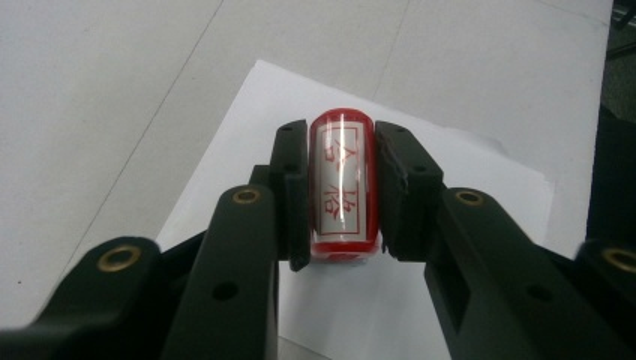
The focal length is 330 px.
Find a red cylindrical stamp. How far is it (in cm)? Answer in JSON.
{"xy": [342, 183], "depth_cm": 10.1}
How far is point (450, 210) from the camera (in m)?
0.074
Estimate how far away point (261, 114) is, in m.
0.149
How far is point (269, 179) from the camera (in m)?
0.087
